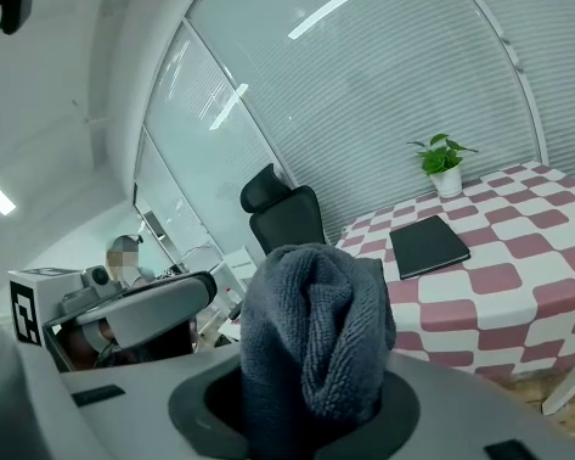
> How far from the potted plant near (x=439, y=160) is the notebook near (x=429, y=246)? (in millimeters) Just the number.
331
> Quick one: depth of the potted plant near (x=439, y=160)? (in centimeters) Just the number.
46.7
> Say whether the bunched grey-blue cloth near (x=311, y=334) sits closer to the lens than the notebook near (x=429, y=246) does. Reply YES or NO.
YES
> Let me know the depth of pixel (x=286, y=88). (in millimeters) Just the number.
750
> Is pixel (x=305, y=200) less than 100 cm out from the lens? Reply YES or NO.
YES
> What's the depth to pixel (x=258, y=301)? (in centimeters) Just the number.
7.0
